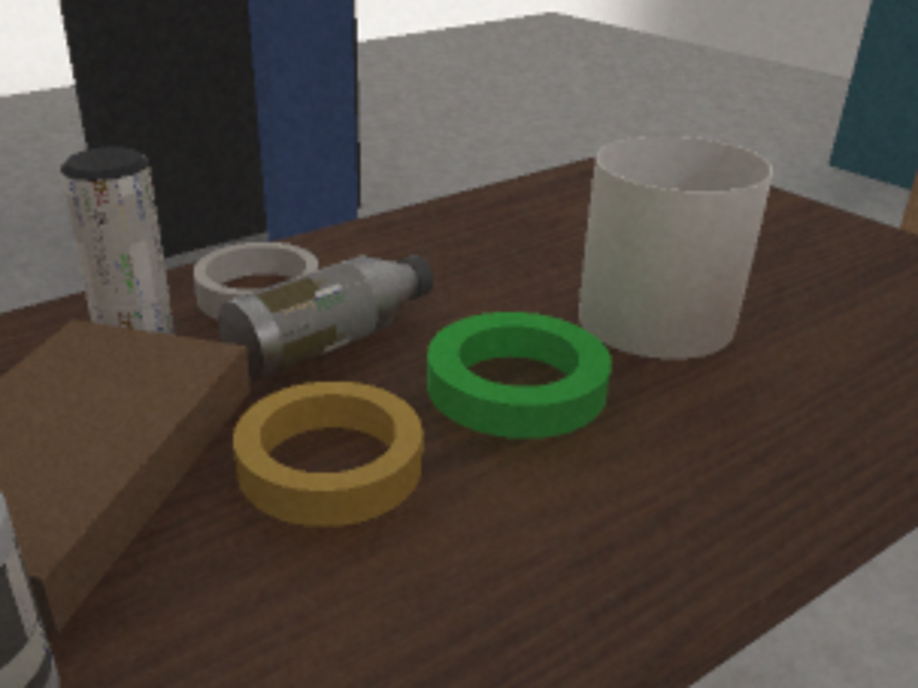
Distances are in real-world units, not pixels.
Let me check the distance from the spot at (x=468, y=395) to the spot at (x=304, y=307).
roughly 4.9 inches
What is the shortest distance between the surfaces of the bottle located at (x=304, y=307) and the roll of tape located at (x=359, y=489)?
roughly 1.4 inches
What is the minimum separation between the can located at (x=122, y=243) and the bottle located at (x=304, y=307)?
roughly 1.6 inches
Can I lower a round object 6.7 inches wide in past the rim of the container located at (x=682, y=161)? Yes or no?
no
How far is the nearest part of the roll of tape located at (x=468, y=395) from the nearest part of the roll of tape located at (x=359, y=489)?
roughly 1.3 inches
